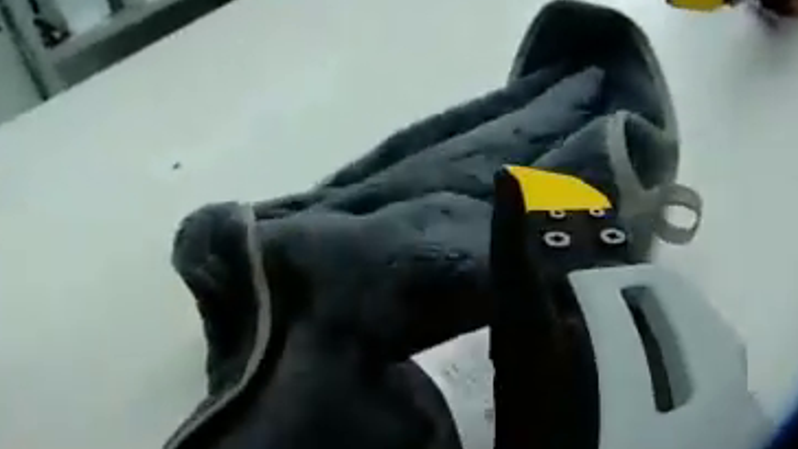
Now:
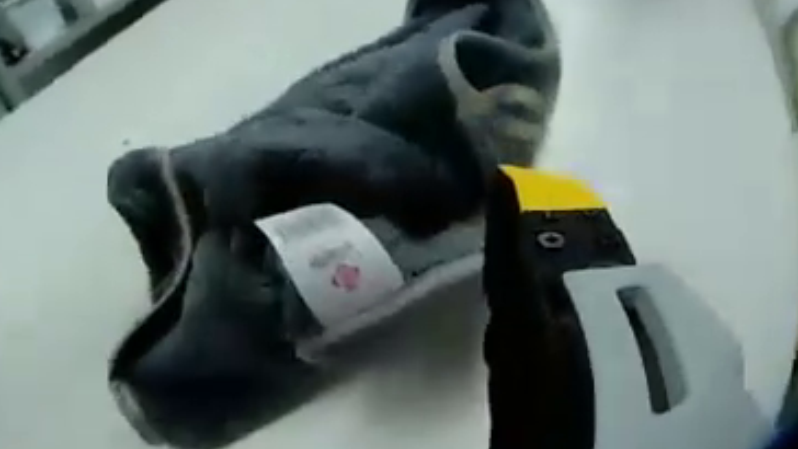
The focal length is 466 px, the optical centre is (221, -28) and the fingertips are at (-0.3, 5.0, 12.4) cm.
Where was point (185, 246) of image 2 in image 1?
[261, 327]
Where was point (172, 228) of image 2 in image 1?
[245, 303]
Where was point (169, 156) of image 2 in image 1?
[256, 221]
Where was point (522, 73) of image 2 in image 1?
[657, 160]
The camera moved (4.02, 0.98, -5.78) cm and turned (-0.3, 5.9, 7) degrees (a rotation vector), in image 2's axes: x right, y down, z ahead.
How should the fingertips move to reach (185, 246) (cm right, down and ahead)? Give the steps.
Match in image 1: (261, 327)
Lens distortion: too large to triangulate
Depth ~ 22.6 cm
Right of the camera ~ -2.0 cm
Down from the camera ~ 15.2 cm
From the fingertips = (right, down, depth) - fingertips = (-2.0, 15.2, 22.6) - (-0.3, 5.0, 12.4) = (-1.7, 10.2, 10.2) cm
If I closed now, would that point be between the fingertips? no
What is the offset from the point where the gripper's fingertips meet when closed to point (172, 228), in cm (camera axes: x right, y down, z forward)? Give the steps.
Match in image 1: (245, 303)
Lens distortion: too large to triangulate
Depth ~ 23.9 cm
Right of the camera ~ -2.8 cm
Down from the camera ~ 14.8 cm
From the fingertips = (right, down, depth) - fingertips = (-2.8, 14.8, 23.9) - (-0.3, 5.0, 12.4) = (-2.5, 9.8, 11.5) cm
If I closed now, would that point be between the fingertips? no
